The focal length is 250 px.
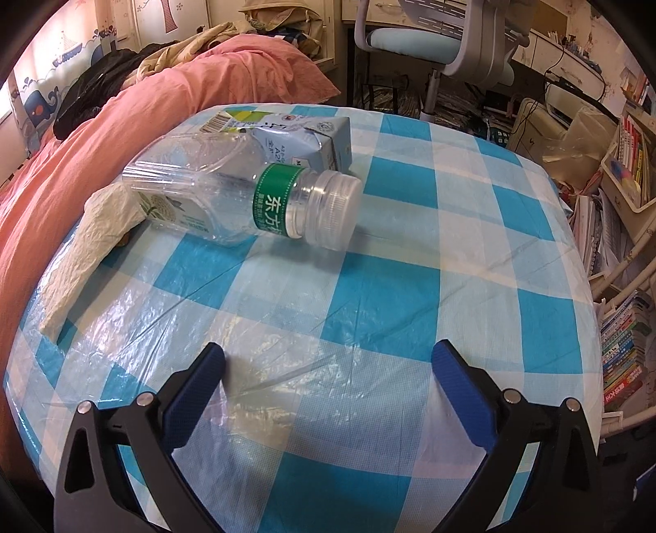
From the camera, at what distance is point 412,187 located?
0.177 meters

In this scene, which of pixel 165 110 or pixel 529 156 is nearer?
pixel 165 110

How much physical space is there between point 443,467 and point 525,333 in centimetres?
8.7

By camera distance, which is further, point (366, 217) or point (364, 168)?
point (364, 168)

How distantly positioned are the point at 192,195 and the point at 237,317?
0.069 metres

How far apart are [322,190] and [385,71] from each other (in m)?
1.616

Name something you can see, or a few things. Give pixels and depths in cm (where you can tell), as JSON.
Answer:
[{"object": "blue-checked table", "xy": [410, 287], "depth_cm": 13.0}, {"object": "flattened milk carton", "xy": [295, 135], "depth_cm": 13.4}, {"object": "empty clear plastic bottle", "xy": [245, 201]}]

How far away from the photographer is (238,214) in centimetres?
12.1

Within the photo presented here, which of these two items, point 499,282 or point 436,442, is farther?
point 499,282

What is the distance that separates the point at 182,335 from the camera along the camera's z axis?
0.380ft

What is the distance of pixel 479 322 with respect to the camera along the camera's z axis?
116 mm

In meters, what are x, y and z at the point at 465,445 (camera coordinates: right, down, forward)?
(0.063, 0.077, 0.083)

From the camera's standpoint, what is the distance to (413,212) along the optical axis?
0.161m

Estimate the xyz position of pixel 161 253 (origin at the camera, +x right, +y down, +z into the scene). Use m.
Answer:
(-0.115, -0.016, 0.147)

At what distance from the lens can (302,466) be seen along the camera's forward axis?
0.083 meters

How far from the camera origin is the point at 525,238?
14.8 cm

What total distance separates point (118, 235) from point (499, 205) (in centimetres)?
30.0

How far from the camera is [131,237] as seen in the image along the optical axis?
0.517 ft
